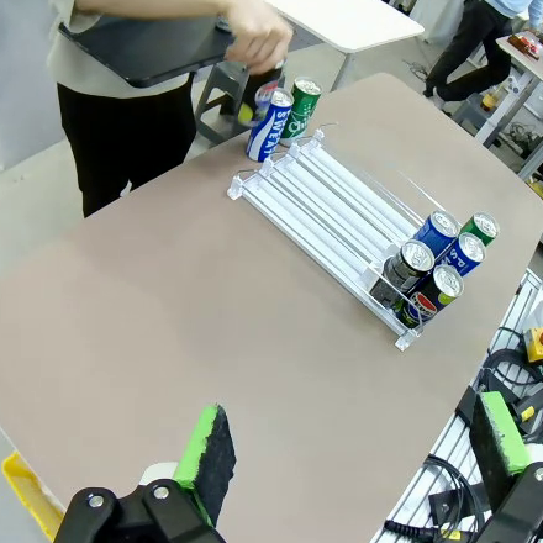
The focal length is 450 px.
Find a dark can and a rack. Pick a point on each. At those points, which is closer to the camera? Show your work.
Dark can: at (411, 263), depth ≈ 60.2 cm
Rack: at (348, 222), depth ≈ 76.4 cm
Compare the depths: 60.2 < 76.4
Closer to the camera: dark can
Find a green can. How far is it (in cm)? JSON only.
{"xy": [307, 90], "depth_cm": 73.1}
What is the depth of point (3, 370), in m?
0.451
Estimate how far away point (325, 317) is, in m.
0.657
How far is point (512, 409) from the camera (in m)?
0.822
